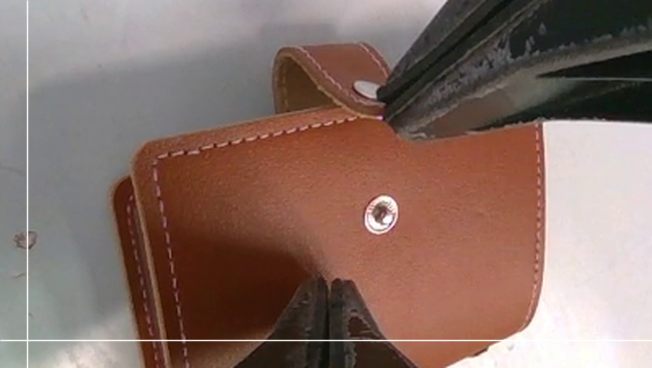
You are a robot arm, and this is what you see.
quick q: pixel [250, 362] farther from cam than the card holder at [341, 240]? No
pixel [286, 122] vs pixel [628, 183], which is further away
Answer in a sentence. Of the two, pixel [286, 122] and pixel [628, 183], the farther is pixel [628, 183].
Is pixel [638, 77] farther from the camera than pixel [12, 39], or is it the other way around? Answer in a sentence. As for pixel [638, 77] and pixel [12, 39], the farther away is pixel [12, 39].
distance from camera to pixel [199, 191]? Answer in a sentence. From where the picture was taken, pixel [199, 191] is about 13.1 centimeters away.
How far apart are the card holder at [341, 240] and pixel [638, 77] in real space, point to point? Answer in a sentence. distance from the card holder at [341, 240] to pixel [638, 77] is roughly 6.9 centimeters
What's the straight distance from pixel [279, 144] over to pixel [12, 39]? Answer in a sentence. As the crow flies, pixel [279, 144] to pixel [12, 39] is 5.4 centimeters.
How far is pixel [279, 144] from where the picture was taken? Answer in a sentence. Pixel [279, 144] appears at a camera distance of 13.8 centimeters.
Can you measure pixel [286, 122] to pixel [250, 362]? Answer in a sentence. The direct distance between pixel [286, 122] and pixel [250, 362] works out to 5.6 centimeters.
